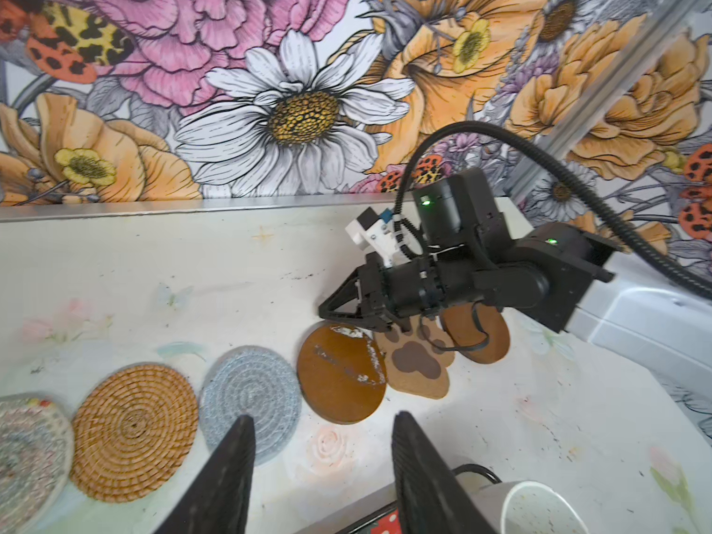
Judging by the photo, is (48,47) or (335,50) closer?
(48,47)

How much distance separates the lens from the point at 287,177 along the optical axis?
51.2cm

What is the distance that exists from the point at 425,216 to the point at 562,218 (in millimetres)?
560

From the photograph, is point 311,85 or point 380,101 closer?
point 311,85

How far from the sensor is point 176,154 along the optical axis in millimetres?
403

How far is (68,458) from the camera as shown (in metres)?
0.248

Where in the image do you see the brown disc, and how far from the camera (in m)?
(339, 372), 0.374 m

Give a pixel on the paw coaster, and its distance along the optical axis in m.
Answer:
[415, 362], 0.423 m

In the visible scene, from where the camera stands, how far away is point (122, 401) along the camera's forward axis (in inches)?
11.26

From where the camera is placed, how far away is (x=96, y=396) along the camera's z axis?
0.917 ft

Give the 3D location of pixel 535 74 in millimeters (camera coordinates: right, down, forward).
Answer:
(302, -306, 555)

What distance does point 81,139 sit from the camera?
1.120 ft

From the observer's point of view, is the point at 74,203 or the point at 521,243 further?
the point at 74,203

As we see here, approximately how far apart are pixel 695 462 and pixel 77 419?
775mm

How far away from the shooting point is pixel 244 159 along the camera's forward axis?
452mm

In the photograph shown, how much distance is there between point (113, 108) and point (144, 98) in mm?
37

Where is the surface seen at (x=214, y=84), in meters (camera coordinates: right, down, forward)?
(-0.171, -0.205, 0.355)

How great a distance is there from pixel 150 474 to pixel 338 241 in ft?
1.150

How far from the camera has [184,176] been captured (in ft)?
1.427
